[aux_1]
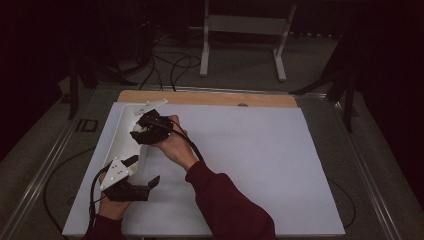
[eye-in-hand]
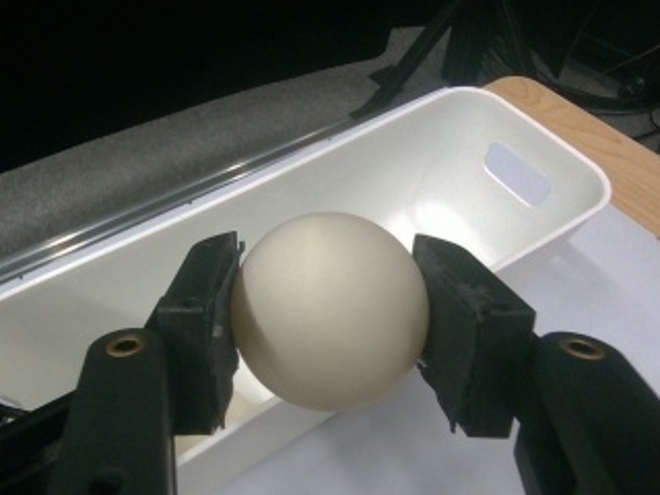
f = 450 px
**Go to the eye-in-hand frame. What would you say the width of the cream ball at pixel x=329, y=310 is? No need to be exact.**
About 4 centimeters across.

